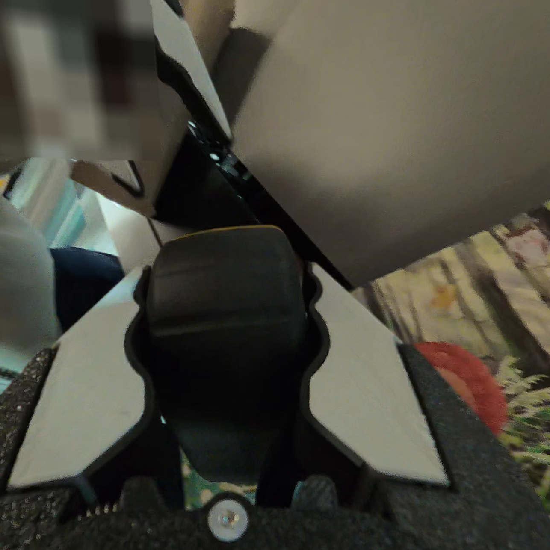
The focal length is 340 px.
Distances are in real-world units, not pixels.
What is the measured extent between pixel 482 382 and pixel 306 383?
110mm

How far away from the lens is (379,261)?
0.209 m

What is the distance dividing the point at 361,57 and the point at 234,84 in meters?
0.130

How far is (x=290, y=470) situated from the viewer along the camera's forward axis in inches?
3.52

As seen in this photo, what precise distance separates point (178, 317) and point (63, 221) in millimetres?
3023

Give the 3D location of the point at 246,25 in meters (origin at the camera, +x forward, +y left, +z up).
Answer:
(0.349, 0.031, 0.238)

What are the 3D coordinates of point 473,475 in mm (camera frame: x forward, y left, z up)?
(63, -35, -36)

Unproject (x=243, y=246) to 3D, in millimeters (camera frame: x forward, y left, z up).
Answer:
(113, 11, 9)

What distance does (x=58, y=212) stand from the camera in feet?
8.827

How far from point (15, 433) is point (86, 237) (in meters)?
2.523

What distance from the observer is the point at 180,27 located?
0.592ft

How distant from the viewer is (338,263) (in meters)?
0.223

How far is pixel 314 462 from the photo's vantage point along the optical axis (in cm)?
7.2

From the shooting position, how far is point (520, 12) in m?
0.203

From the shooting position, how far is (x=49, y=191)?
9.042ft

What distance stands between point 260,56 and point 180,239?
10.76 inches

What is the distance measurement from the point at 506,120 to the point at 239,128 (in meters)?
0.199

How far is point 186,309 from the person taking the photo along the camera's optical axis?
0.099 meters
